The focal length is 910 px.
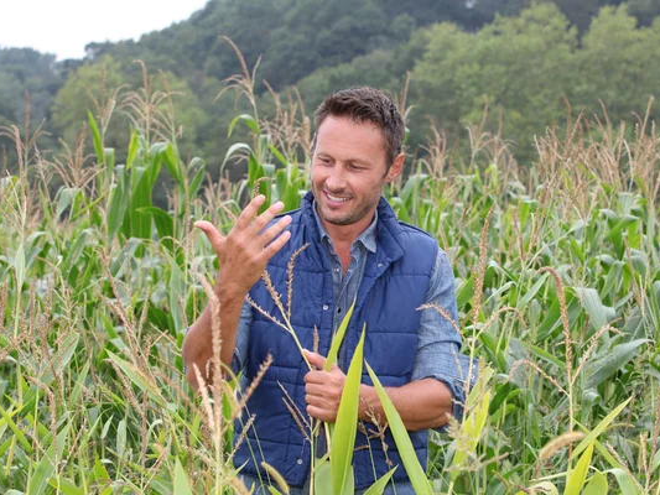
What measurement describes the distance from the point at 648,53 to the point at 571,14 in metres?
18.6

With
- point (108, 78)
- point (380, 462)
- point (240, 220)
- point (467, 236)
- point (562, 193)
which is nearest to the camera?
point (240, 220)

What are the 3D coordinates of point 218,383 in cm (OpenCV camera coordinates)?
(-14, 17, 116)

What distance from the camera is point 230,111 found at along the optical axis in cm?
3895

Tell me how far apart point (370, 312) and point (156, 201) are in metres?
26.8

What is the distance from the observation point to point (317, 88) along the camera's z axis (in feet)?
149

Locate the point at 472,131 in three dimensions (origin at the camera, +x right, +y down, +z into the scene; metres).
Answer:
(0.92, -0.75, 5.87)

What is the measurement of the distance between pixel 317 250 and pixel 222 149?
31728mm

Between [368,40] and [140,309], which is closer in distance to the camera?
[140,309]

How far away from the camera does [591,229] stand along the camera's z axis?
460 cm

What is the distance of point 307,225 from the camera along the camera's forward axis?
2.39 meters

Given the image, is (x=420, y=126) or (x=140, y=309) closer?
(x=140, y=309)

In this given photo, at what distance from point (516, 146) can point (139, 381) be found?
33.8 metres

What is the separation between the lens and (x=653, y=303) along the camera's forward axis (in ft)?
12.4

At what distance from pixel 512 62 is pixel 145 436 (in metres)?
51.3

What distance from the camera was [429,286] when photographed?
239 cm

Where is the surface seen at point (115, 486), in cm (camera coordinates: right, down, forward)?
(-49, 54, 206)

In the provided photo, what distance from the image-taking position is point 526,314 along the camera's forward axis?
12.5 ft

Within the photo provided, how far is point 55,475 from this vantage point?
6.84 feet

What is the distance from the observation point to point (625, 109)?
42.1 m

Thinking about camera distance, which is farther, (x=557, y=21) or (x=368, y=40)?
(x=368, y=40)

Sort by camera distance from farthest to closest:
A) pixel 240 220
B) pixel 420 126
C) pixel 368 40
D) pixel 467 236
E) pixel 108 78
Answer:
1. pixel 368 40
2. pixel 108 78
3. pixel 420 126
4. pixel 467 236
5. pixel 240 220

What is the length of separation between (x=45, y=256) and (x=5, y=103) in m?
37.9
